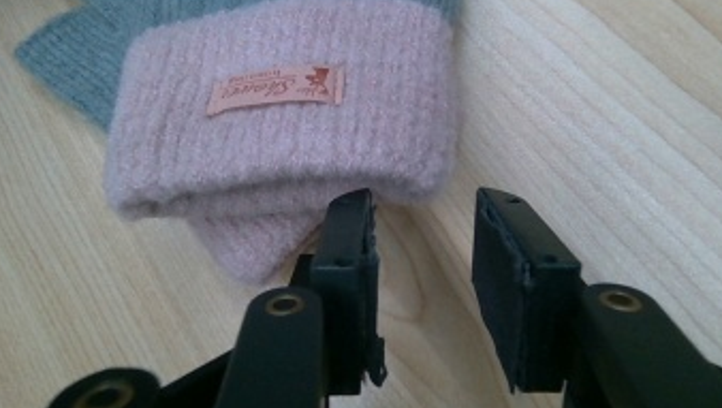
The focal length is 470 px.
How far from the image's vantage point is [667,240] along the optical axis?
0.118m

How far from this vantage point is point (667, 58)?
127 mm

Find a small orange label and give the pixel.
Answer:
(276, 88)

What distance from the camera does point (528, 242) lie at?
0.248ft

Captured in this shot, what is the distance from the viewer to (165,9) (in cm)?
14.4

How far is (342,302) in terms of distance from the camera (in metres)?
0.073

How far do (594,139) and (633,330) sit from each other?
0.081 m

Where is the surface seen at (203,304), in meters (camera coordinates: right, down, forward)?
(-0.045, 0.029, 0.136)

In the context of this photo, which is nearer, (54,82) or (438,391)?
(438,391)

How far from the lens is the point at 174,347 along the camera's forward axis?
0.135 meters

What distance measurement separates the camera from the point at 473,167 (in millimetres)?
131

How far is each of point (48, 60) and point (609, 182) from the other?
172mm

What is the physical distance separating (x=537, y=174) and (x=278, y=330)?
0.092 m

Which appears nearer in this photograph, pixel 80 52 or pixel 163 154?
pixel 163 154

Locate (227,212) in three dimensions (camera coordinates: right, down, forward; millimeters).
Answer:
(-35, 2, 125)

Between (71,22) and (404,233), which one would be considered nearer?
(404,233)

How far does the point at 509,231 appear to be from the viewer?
7.9 cm

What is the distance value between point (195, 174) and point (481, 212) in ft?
0.223
